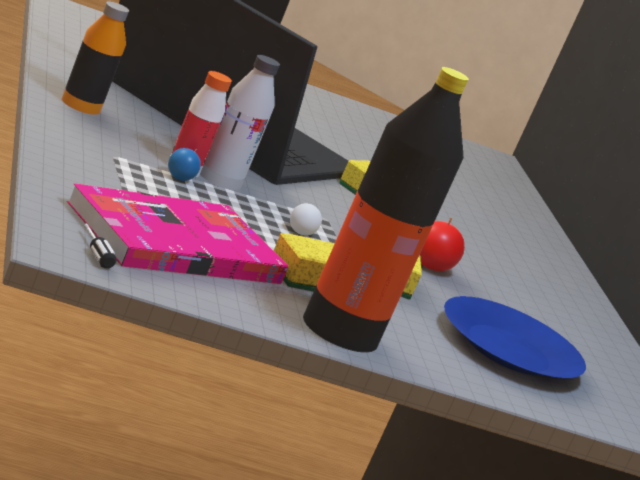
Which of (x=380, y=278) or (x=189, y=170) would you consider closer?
(x=380, y=278)

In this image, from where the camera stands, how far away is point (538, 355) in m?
2.057

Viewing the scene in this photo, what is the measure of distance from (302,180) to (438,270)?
0.240 meters

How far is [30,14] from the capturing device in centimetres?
252.3

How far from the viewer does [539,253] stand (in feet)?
8.003

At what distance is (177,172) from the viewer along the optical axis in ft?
6.928

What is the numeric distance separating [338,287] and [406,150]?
16.8 cm

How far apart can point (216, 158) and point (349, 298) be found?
394mm

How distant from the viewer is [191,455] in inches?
118.79

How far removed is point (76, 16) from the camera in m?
2.607

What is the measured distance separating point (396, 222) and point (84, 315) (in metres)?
1.647

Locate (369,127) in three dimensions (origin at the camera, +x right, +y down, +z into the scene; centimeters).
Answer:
(7.6, -17.3, 268.5)

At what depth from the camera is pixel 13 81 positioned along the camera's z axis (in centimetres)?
444.3

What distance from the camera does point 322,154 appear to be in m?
2.419

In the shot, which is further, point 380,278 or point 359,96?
point 359,96

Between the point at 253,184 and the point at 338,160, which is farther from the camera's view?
the point at 338,160

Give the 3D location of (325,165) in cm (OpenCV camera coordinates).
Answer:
(0.7, -10.1, 237.8)
